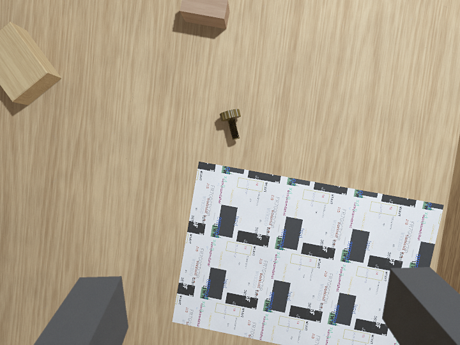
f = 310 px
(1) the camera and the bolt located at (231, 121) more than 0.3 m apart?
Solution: Yes
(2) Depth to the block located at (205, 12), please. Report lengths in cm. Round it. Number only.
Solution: 35
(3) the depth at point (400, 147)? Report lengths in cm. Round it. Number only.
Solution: 37
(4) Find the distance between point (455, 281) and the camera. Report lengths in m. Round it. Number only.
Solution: 1.09
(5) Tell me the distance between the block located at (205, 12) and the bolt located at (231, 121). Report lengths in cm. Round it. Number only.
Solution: 12
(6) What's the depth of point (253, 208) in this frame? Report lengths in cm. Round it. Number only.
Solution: 39
